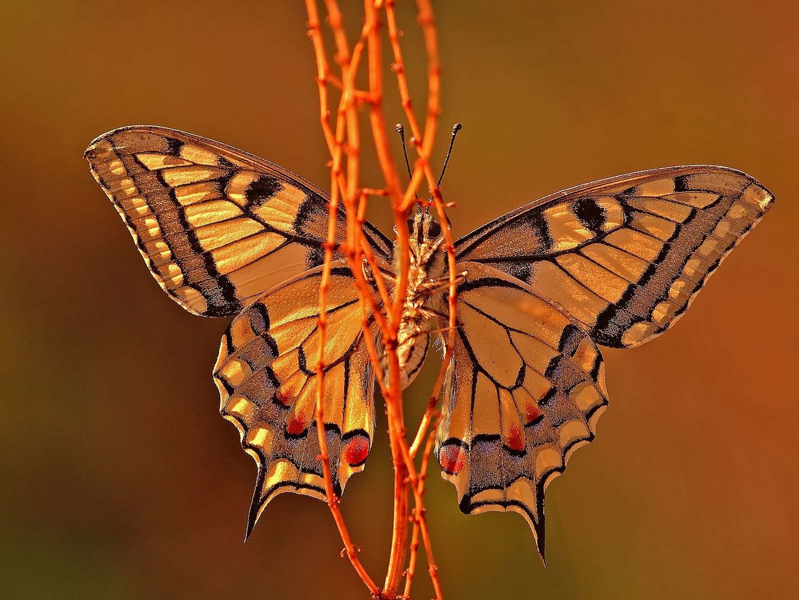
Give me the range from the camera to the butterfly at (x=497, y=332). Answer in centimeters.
That's 12.9 cm.
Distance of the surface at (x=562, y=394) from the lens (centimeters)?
The surface at (x=562, y=394) sits about 12.7 cm away.
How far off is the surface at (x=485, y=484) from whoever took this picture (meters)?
0.123 m.
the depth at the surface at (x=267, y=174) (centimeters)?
12.4 cm from the camera.
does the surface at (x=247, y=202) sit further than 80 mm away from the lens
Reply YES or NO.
YES
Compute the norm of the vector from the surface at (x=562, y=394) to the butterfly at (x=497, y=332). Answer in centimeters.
approx 1.0 cm
